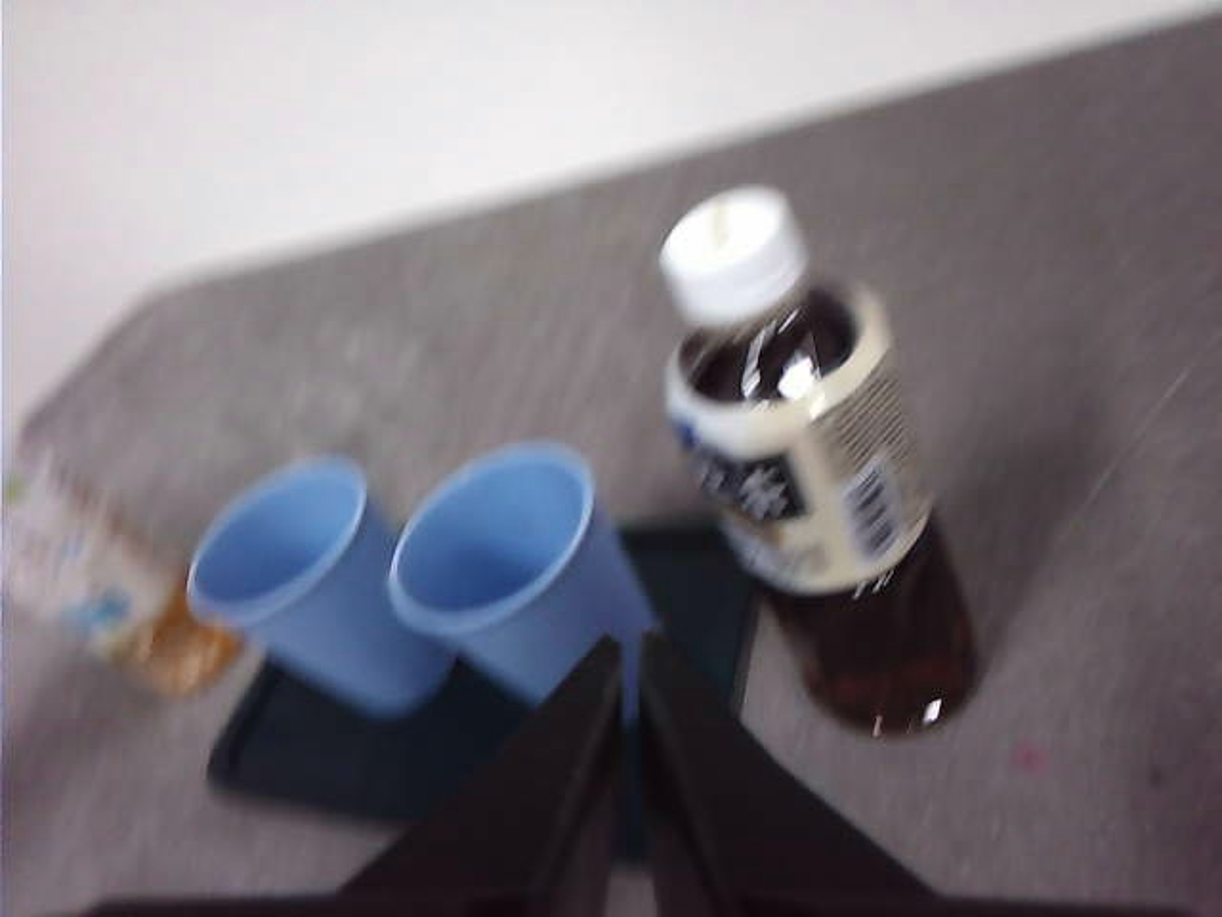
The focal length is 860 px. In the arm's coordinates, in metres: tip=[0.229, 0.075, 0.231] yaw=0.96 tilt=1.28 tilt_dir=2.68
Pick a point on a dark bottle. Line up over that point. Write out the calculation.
Dark bottle: at (820, 469)
Spot straight below the gripper: below the picture
Gap right in the picture ~ 0.028 m
Gap up in the picture ~ 0.073 m
Picture right, in the arm's axes = (cos(yaw), sin(yaw)) = (cos(0.96), sin(0.96)) = (0.574, 0.819)
Picture up, in the arm's axes = (-sin(yaw), cos(yaw)) = (-0.819, 0.574)
Move = gap right * picture right + gap up * picture up = 0.028 * (0.574, 0.819) + 0.073 * (-0.819, 0.574) = (-0.044, 0.065) m
New position = tip + move = (0.229, 0.075) + (-0.044, 0.065) = (0.185, 0.140) m
Length of the move = sqrt((-0.044)**2 + 0.065**2) = 0.078 m
Lined up before the move (within 0.02 m)? 0.078 >= 0.02, so no
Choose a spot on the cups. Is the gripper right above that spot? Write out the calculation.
Cups: at (501, 554)
Spot straight below the gripper: below the picture
Gap right in the picture ~ -0.116 m
Gap up in the picture ~ 0.173 m
Picture right, in the arm's axes = (cos(yaw), sin(yaw)) = (cos(0.96), sin(0.96)) = (0.574, 0.819)
Picture up, in the arm's axes = (-sin(yaw), cos(yaw)) = (-0.819, 0.574)
Move = gap right * picture right + gap up * picture up = -0.116 * (0.574, 0.819) + 0.173 * (-0.819, 0.574) = (-0.208, 0.004) m
New position = tip + move = (0.229, 0.075) + (-0.208, 0.004) = (0.021, 0.079) m
Length of the move = sqrt((-0.208)**2 + 0.004**2) = 0.208 m
Lined up (within 0.02 m)? 0.208 >= 0.02, so no
